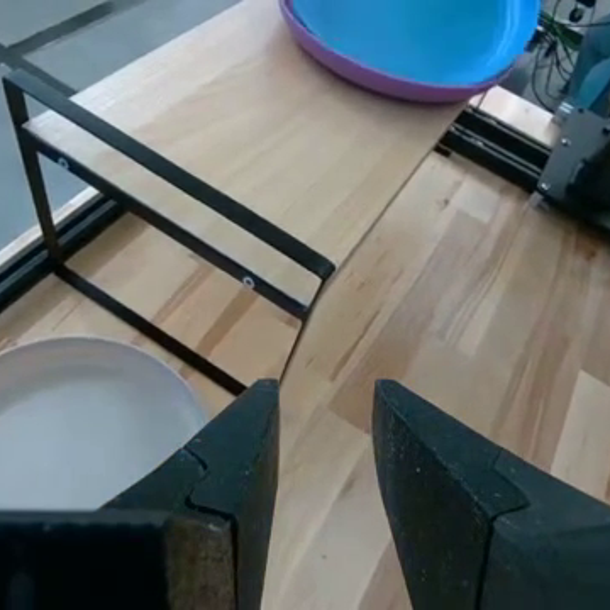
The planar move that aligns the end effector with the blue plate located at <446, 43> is 11 centimeters right and 10 centimeters up.
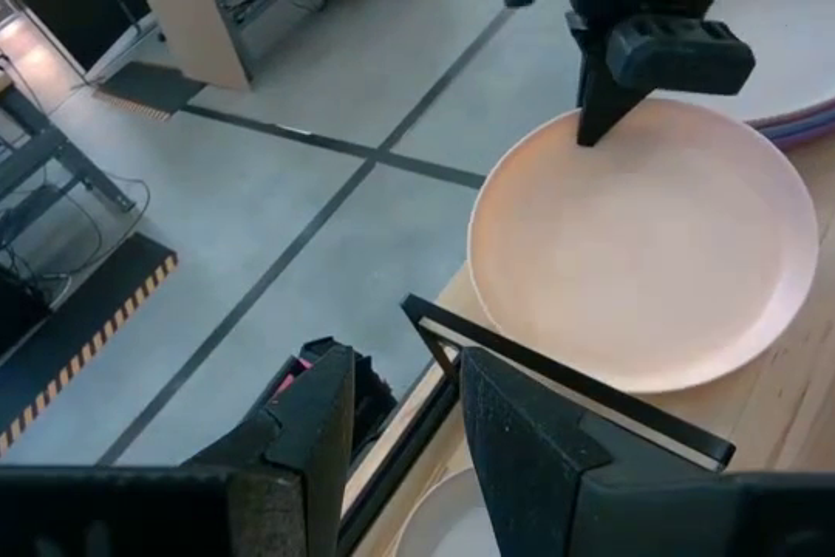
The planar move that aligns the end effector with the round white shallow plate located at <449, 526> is 6 centimeters right and 28 centimeters down.
